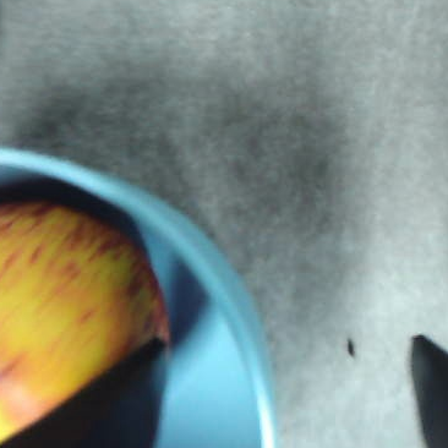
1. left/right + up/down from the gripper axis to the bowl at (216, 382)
Go 2.0 centimetres left and 2.5 centimetres down.
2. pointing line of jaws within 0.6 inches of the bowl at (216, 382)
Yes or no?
no
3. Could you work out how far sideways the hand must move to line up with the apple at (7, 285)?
I'd say 5.5 centimetres left.
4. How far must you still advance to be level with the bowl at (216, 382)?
Approx. 2.2 centimetres.
